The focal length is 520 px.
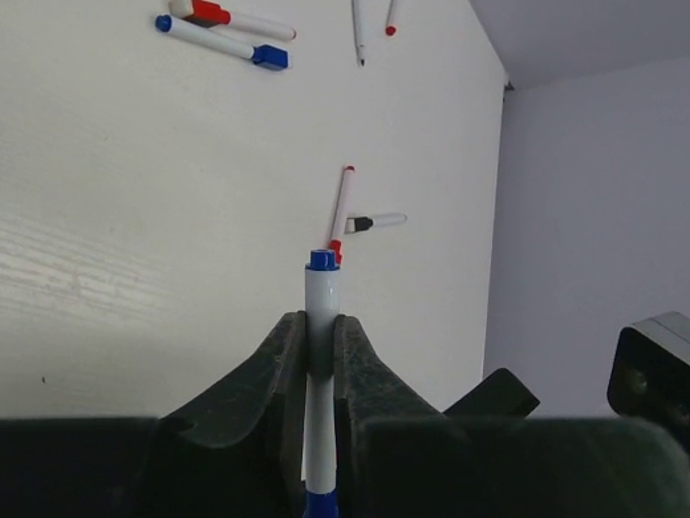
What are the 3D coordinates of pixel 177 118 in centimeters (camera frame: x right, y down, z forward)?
(-9.9, -8.3, 30.7)

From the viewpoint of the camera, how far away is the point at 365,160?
1.586ft

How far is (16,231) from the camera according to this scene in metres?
0.232

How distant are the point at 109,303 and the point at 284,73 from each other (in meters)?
0.217

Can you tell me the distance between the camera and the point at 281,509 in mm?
76

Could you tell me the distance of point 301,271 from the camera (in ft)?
1.316

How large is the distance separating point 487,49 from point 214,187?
1.965 ft

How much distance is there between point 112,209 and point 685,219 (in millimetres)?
729

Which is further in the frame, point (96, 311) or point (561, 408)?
point (561, 408)

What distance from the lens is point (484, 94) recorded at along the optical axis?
0.763 metres

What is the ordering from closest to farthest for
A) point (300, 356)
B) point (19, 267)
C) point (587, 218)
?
point (300, 356)
point (19, 267)
point (587, 218)

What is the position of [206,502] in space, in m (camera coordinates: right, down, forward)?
(-0.013, 0.023, 0.048)

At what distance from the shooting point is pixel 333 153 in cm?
44.0

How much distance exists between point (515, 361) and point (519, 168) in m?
0.317

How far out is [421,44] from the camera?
589mm

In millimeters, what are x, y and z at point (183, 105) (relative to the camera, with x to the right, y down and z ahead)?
(-97, -92, 312)

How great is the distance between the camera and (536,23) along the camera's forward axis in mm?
744

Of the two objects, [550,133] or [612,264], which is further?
[550,133]

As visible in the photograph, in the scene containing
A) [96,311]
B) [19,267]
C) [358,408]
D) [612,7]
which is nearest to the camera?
[358,408]

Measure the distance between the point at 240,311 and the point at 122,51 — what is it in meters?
0.169

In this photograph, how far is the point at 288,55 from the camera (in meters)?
0.395

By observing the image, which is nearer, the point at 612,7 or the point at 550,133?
the point at 612,7

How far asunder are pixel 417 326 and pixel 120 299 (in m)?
0.354
